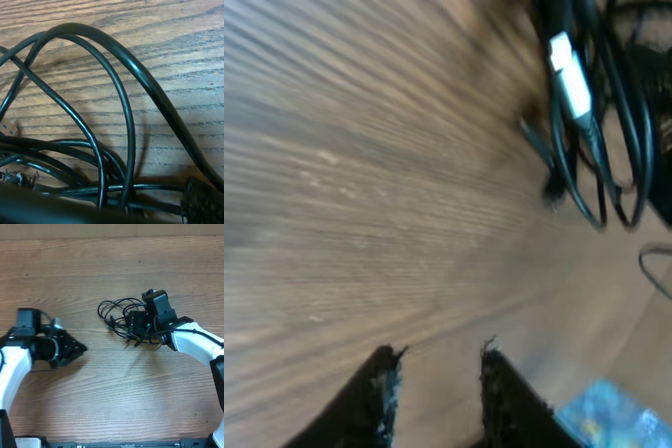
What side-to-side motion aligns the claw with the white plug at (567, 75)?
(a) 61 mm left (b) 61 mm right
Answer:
b
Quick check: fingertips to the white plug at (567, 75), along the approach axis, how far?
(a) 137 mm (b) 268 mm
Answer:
a
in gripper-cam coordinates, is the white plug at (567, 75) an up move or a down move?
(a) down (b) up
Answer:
b
